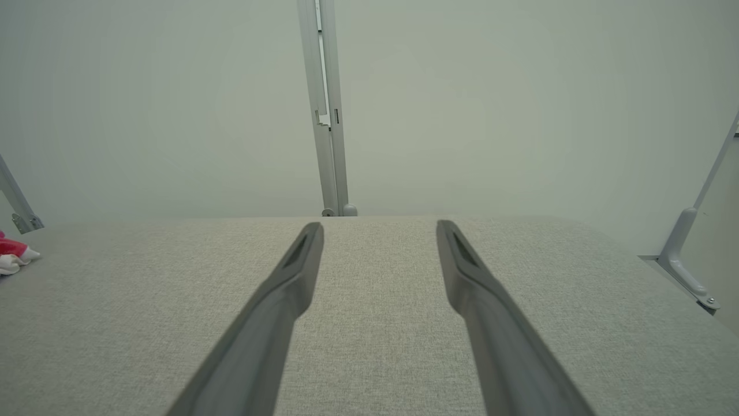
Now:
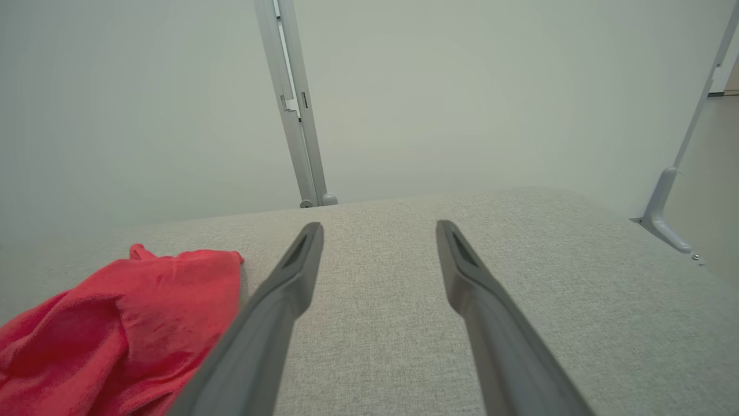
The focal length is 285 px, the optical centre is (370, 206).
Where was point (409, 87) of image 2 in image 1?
[435, 111]
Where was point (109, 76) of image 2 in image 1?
[163, 81]
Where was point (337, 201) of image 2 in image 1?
[357, 212]
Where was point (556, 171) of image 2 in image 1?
[574, 202]
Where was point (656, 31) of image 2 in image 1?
[682, 74]
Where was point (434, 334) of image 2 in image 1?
[441, 342]
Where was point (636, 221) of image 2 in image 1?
[651, 258]
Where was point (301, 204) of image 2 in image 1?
[323, 212]
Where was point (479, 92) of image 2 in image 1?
[502, 120]
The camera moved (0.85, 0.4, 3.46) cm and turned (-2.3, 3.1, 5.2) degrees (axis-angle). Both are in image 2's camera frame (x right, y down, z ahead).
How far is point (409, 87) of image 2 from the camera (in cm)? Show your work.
In image 1: (435, 111)
Lens distortion: small
Without the rotation = (435, 111) rotated by (2.3, -3.1, -5.2) degrees = (410, 94)
Disparity in y = 94 - 87 = 7 px, too small to triangulate
Depth ≈ 64.5 cm
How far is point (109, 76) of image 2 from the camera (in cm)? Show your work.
In image 1: (163, 81)
Lens distortion: too large to triangulate
Depth ≈ 60.1 cm
